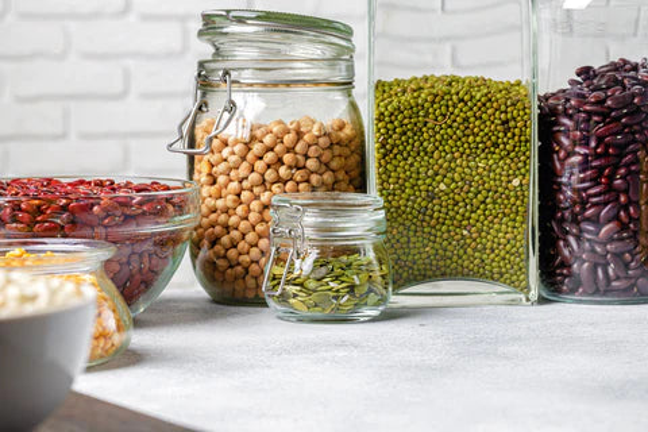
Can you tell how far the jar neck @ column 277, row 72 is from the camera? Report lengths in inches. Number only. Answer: 38.6
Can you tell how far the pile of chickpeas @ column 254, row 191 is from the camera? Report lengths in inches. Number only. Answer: 38.2
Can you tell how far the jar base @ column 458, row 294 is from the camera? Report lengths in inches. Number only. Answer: 38.7
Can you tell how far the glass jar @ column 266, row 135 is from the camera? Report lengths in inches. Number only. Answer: 38.0
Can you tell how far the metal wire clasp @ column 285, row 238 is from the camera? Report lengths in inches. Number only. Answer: 36.5
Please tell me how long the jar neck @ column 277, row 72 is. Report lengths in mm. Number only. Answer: 100
